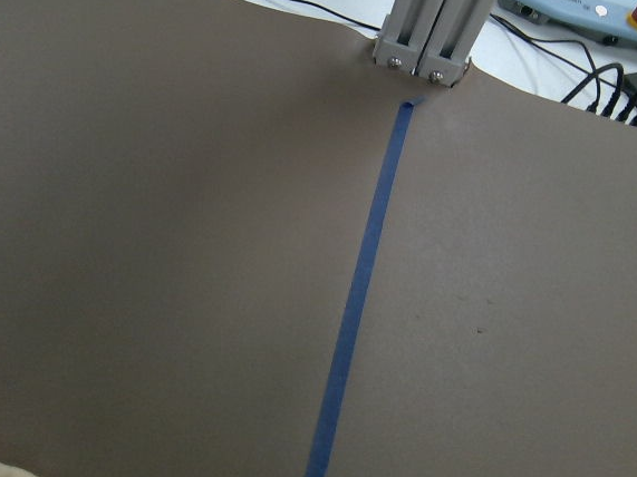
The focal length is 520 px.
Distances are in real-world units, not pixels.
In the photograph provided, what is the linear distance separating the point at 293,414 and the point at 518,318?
14.6cm

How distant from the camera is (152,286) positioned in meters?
0.28

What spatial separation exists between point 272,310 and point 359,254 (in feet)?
0.21

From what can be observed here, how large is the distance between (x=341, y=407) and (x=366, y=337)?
1.61 inches

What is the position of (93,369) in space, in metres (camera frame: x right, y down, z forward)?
(-0.111, 0.064, 0.256)

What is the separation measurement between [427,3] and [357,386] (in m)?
0.25

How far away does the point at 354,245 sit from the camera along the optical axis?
314mm

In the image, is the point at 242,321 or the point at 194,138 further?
the point at 194,138

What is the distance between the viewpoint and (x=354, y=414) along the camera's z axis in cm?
26.5

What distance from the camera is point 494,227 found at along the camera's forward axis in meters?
0.34

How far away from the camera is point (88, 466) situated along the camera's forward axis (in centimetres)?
23.5

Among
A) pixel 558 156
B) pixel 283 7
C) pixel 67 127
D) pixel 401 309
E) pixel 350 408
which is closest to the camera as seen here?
pixel 350 408

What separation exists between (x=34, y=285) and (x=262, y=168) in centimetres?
14.5

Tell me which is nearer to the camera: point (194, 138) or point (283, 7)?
point (194, 138)

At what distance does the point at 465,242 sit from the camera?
32.7 cm

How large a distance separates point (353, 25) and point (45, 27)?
33.5 cm

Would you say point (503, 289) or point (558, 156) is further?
point (558, 156)

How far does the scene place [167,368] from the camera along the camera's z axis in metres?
0.26

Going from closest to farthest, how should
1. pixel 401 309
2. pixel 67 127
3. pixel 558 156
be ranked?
1. pixel 401 309
2. pixel 67 127
3. pixel 558 156

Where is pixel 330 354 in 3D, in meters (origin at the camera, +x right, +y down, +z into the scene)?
(0.007, 0.063, 0.278)

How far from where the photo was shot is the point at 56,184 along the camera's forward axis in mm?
302

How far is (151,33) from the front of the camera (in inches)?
14.69

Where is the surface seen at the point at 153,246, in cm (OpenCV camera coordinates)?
(-9.3, 0.5, 29.2)
